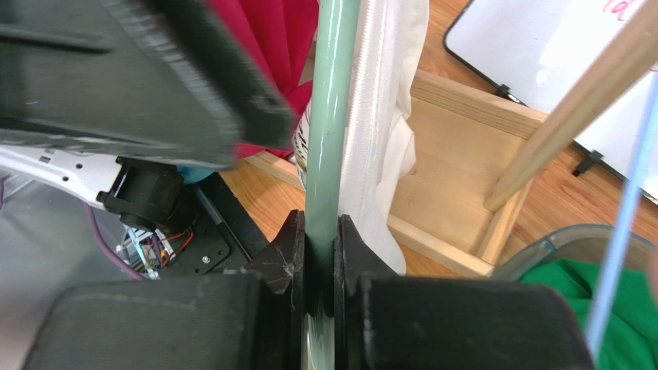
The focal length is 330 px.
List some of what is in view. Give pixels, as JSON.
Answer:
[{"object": "mint-green hanger", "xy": [332, 115]}]

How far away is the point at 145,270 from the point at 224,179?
0.176m

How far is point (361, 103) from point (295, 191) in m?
0.379

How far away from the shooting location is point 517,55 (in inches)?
18.61

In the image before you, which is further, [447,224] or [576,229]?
[447,224]

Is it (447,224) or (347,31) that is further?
(447,224)

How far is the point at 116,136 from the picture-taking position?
0.073m

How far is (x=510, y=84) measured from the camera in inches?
18.89

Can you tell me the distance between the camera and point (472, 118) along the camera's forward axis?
1.637ft

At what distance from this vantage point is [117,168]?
36.8 cm

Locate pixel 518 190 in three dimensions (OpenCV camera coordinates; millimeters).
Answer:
(237, 9, 403)

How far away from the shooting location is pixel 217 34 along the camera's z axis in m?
0.103

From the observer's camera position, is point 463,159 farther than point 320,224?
Yes

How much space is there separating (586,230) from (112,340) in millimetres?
433

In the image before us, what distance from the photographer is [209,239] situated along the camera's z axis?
0.484 m

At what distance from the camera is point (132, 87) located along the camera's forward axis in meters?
0.072

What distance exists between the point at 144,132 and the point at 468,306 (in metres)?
0.071

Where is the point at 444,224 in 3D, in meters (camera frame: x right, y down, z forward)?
(0.162, 0.055, 0.446)
